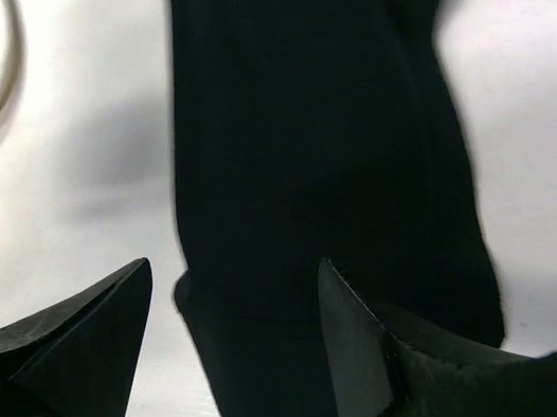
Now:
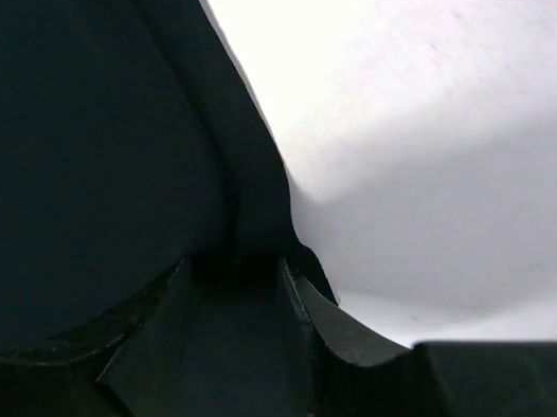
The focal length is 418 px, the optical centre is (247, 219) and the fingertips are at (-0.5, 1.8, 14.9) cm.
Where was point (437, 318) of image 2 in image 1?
[548, 330]
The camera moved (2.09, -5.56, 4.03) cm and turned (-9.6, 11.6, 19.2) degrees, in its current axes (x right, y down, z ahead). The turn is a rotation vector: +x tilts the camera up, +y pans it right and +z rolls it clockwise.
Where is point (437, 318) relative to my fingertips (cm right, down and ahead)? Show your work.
Same point in image 1: (548, 330)
Lens distortion: small
Corrected for the turn = (548, 330) rotated by (9.6, -11.6, -19.2) degrees = (439, 172)
Parallax in y = 172 - 318 = -146 px
Pixels from centre = 172 - 219 = -47 px
Depth = (focal length * move down - pixels from centre * move ahead) / parallax = (418 * (-5.56) - (-47) * 4.03) / (-146) = (-2324.08 - (-189.41)) / (-146) = -2134.67 / (-146) = 14.6 cm
Right of the camera = (x - centre x) * depth / focal length = (437 - 247) * 14.6 / 418 = 6.6 cm
Down from the camera = (y - centre y) * depth / focal length = (318 - 219) * 14.6 / 418 = 3.5 cm
From the fingertips = (right, down, depth) - fingertips = (6.6, 3.5, 14.6) - (-0.5, 1.8, 14.9) = (7.1, 1.7, -0.3) cm
Between the fingers? no
